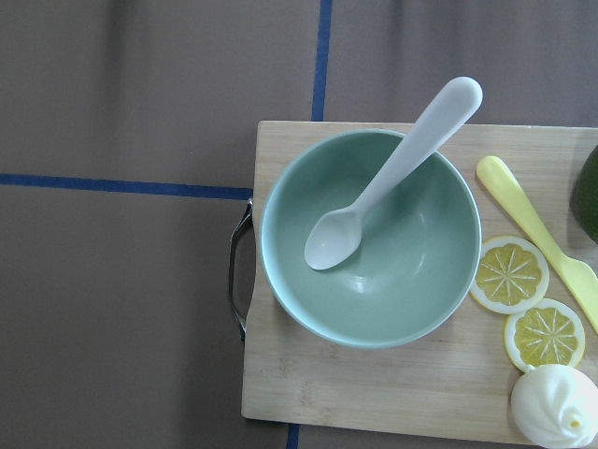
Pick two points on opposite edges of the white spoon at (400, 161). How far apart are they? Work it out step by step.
Real size ≈ 16.2 cm
Endpoints: (309, 267), (472, 79)
Size in the image = √((472 − 309)² + (267 − 79)²) = 249 px
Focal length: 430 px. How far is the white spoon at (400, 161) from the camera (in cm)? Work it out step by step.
Distance from the camera = focal length × real size / size in the image = 430 × 16.2 / 249 = 28.0 cm
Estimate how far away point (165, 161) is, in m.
0.37
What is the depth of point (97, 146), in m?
0.38
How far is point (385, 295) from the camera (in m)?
0.30
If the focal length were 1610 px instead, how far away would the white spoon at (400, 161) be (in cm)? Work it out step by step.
Distance from the camera = focal length × real size / size in the image = 1610 × 16.2 / 249 = 104.7 cm
